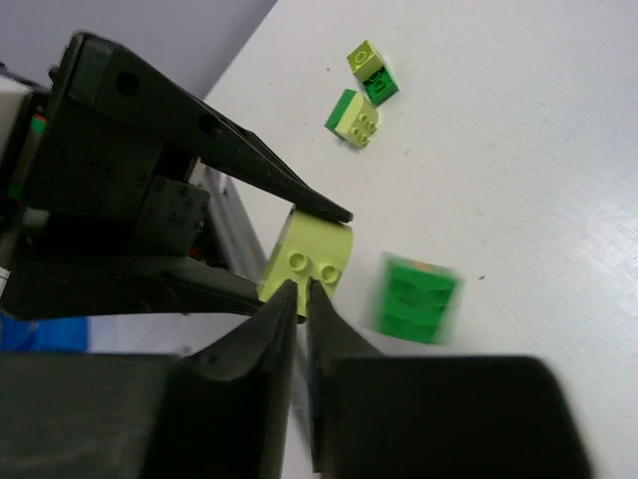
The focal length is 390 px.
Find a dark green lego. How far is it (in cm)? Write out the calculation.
Position in the image: (417, 289)
Edges: (406, 338), (424, 264)
Span in the image = √((424 − 406)² + (338 − 264)²) = 76 px
Physical span ≈ 3.7 cm
Depth = focal length × physical span ÷ span in the image = 390 × 3.7 ÷ 76 = 19.0 cm
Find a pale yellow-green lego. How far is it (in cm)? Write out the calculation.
Position in the image: (355, 127)
Edges: (348, 141), (370, 103)
Span in the image = √((370 − 348)² + (141 − 103)²) = 44 px
Physical span ≈ 4.6 cm
Depth = focal length × physical span ÷ span in the image = 390 × 4.6 ÷ 44 = 40.8 cm
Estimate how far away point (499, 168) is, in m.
0.32
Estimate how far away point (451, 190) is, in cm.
34.6
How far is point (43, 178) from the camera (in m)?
0.13
